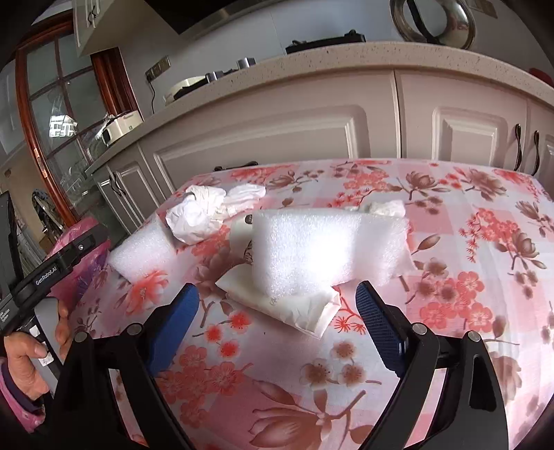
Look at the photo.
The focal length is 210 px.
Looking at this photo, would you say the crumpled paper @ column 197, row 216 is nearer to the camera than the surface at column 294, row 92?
yes
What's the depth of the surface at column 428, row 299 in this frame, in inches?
5in
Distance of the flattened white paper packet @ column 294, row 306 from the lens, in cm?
13cm
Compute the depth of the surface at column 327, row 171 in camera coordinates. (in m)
0.33m
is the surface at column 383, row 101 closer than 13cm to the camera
no
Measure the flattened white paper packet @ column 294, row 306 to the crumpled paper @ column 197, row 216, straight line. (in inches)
6in
